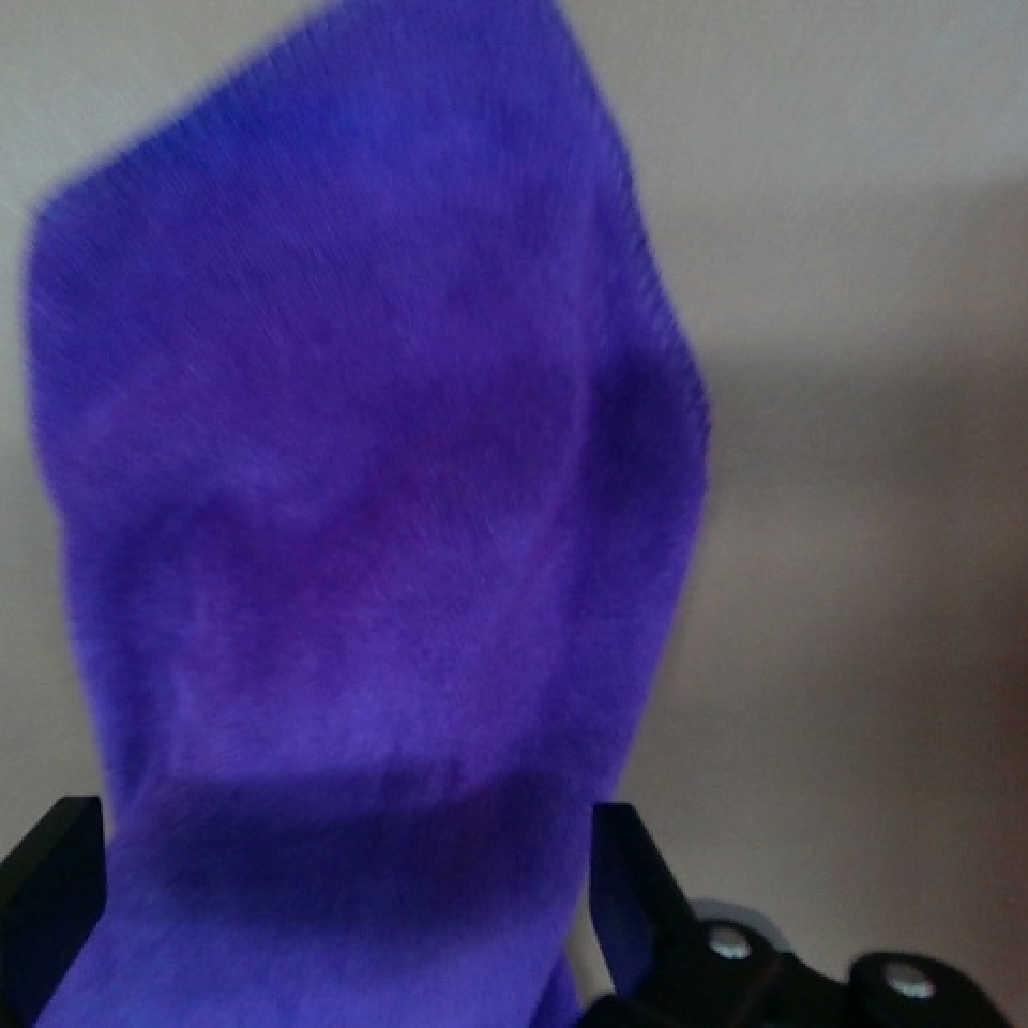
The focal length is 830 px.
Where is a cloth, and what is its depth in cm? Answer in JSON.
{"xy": [369, 401], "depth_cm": 16.0}
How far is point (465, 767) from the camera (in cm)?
16.3
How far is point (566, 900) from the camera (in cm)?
17.4
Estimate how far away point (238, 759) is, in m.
0.164
